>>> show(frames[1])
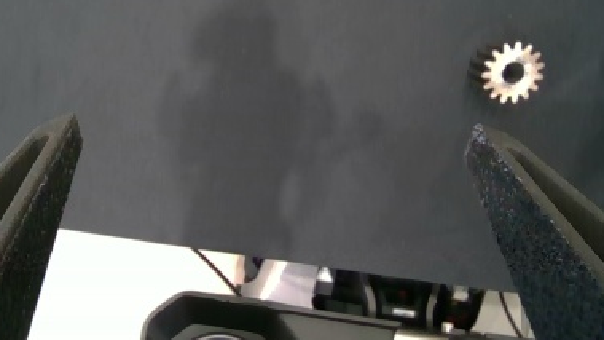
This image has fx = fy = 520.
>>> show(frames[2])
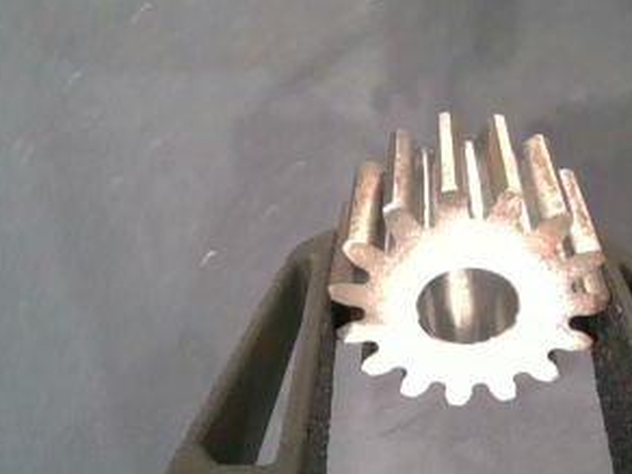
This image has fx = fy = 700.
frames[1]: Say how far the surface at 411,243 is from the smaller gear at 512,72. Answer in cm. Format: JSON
{"value_cm": 14.9}
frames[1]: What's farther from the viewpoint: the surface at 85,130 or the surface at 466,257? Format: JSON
{"value": "surface at 466,257"}
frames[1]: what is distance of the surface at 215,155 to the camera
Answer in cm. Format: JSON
{"value_cm": 39.6}
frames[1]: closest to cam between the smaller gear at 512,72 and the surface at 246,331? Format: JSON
{"value": "smaller gear at 512,72"}
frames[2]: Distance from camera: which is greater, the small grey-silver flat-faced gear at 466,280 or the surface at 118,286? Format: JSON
{"value": "surface at 118,286"}
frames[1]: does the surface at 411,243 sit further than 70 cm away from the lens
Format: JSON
{"value": false}
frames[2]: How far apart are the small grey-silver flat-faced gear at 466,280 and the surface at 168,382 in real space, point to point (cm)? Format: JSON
{"value_cm": 13.6}
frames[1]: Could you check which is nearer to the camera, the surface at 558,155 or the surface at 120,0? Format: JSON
{"value": "surface at 120,0"}
